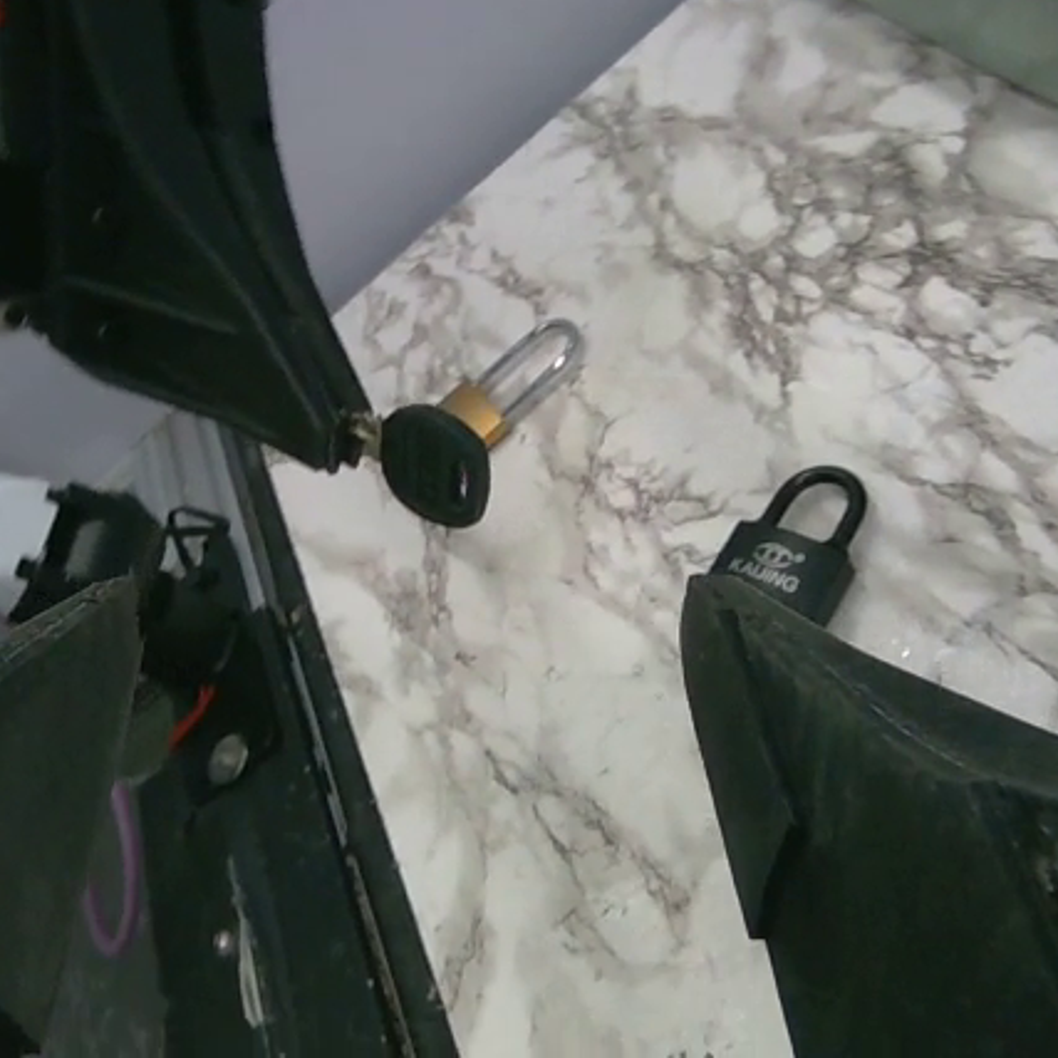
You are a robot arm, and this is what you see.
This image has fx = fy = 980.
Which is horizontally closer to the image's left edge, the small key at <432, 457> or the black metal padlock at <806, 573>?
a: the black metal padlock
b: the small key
b
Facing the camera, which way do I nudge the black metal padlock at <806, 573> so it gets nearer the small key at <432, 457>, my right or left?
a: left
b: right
b
